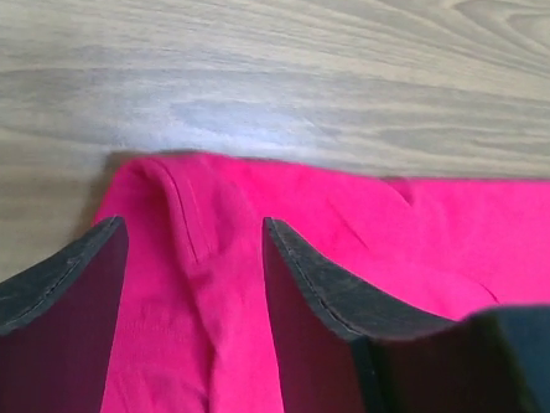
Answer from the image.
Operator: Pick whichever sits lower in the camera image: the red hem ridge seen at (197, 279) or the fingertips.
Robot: the red hem ridge seen at (197, 279)
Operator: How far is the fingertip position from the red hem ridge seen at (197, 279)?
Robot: approximately 5.7 centimeters
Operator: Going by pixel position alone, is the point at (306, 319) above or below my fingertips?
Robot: below
